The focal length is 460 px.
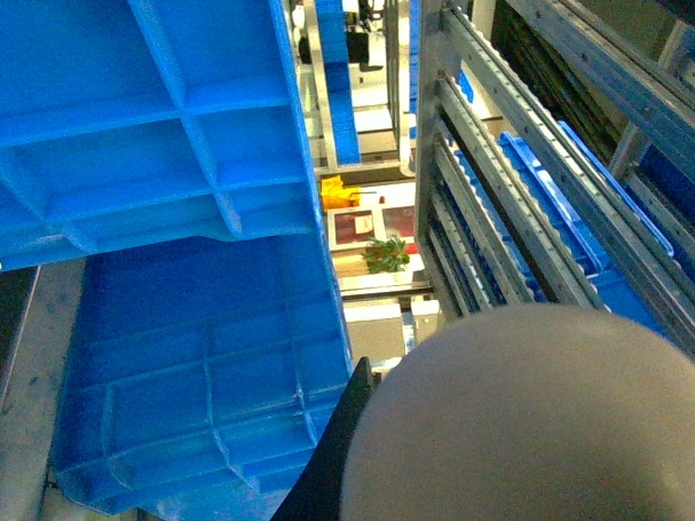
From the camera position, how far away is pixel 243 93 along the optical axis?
11.5cm

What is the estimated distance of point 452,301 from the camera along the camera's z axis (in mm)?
1186

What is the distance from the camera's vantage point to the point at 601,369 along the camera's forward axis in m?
0.066

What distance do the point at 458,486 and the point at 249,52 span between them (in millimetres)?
102

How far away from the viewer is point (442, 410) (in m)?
0.070

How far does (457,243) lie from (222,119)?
38.84 inches

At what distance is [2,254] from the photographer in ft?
0.508

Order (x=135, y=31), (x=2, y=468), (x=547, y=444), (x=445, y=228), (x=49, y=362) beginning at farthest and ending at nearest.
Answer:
(x=445, y=228), (x=49, y=362), (x=2, y=468), (x=135, y=31), (x=547, y=444)

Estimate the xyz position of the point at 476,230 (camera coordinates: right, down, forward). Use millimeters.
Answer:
(268, -62, 949)

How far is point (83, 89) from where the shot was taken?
0.111 m

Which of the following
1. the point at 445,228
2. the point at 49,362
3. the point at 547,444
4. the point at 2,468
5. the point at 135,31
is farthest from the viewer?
the point at 445,228

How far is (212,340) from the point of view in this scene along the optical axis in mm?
268

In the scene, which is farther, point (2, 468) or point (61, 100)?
point (2, 468)

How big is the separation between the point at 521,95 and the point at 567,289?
294 millimetres

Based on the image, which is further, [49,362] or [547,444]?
[49,362]

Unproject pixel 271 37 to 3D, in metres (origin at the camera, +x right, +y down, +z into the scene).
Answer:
(-0.018, -0.053, 0.110)

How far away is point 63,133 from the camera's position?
0.113 metres

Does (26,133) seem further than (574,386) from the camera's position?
Yes

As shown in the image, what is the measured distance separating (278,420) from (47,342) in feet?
0.410

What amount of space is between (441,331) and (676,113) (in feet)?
1.452

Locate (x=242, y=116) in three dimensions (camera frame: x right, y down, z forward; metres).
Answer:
(-0.028, -0.039, 0.124)

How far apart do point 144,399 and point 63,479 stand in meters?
0.053

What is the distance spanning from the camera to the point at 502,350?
7.2 centimetres
